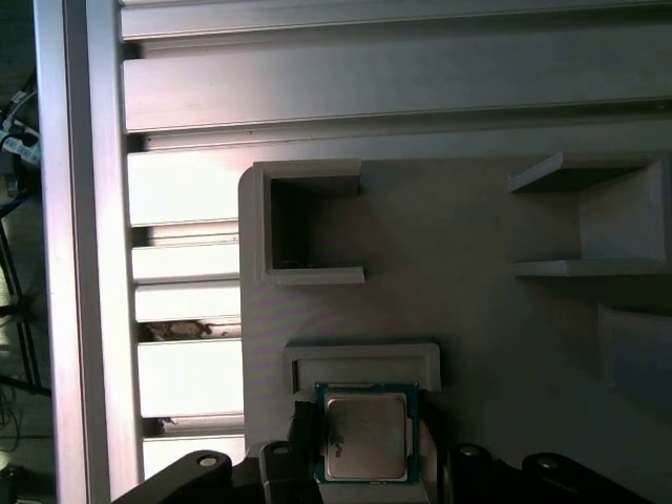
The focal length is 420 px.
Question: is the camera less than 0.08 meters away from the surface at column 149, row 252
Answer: no

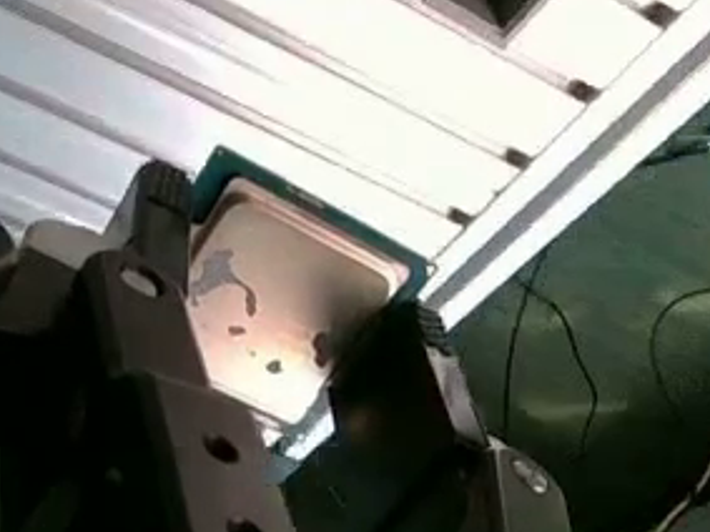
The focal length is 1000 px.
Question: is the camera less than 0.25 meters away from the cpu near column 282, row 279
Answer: yes

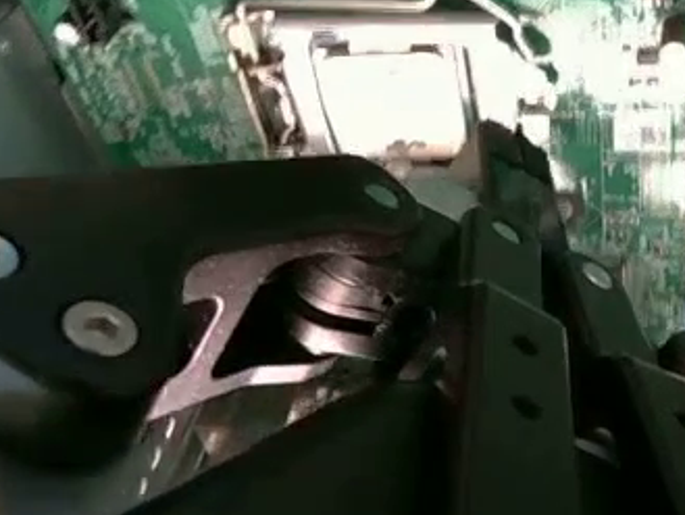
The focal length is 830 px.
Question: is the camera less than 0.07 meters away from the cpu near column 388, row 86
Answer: no

